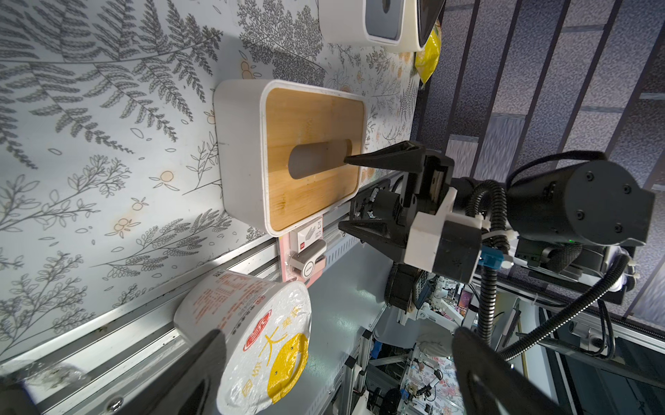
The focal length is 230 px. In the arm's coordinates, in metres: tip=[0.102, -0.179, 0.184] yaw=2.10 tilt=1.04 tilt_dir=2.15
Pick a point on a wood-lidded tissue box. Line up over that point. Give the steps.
Wood-lidded tissue box: pixel (309, 157)
Spot straight below the gripper: (141, 229)
Error right in the picture ~ 0.125 m
Error up in the picture ~ 0.032 m
Picture right, in the arm's axes = (cos(yaw), sin(yaw)) = (cos(2.10), sin(2.10)) = (-0.505, 0.863)
Picture up, in the arm's axes = (-sin(yaw), cos(yaw)) = (-0.863, -0.505)
Move = error right * picture right + error up * picture up = 0.125 * (-0.505, 0.863) + 0.032 * (-0.863, -0.505) = (-0.091, 0.092) m
Goal = tip + move = (0.102, -0.179) + (-0.091, 0.092) = (0.011, -0.087) m
Length of the move = sqrt((-0.091)**2 + 0.092**2) = 0.129 m
Lined up before the move (within 0.02 m)? 0.129 >= 0.02, so no
